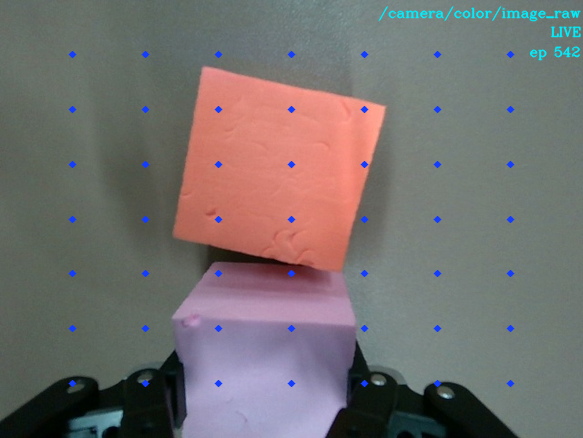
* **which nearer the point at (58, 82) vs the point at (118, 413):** the point at (118, 413)
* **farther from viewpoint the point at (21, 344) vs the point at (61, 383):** the point at (21, 344)
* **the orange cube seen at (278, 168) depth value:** 11.9 centimetres
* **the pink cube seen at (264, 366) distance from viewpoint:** 12.1 centimetres
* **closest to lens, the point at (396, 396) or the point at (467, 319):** the point at (396, 396)
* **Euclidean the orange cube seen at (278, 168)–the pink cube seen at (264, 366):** 6.8 centimetres
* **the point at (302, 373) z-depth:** 12.2 centimetres
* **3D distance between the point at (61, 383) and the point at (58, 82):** 14.2 centimetres
